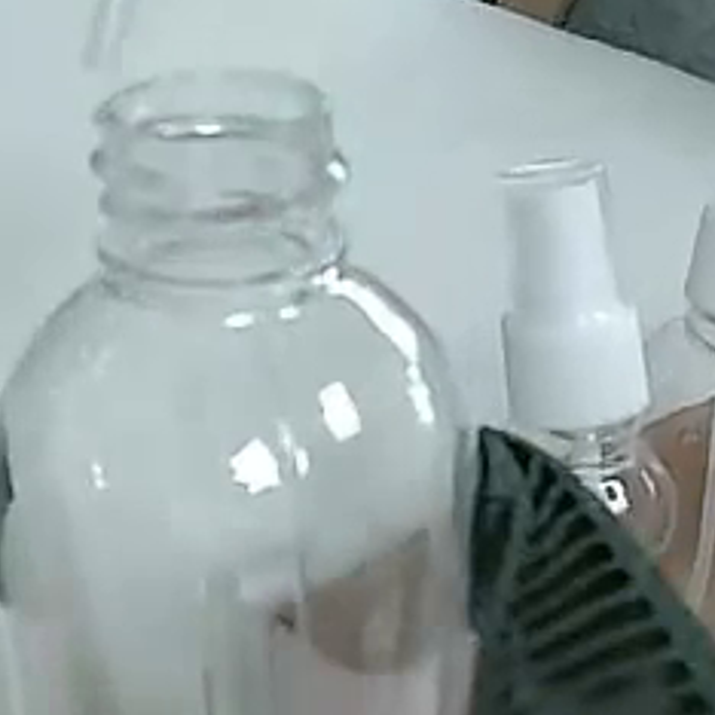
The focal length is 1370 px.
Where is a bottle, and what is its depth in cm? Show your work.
Position in the image: (230, 548)
Endpoints: (4, 520), (465, 520)
Apparent size = 465 - 4 = 461 px
True size: about 4.1 cm
Distance = focal length * true size / apparent size = 1370 * 4.1 / 461 = 12.2 cm
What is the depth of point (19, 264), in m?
0.494
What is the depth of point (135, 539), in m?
0.116
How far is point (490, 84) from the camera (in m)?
0.611
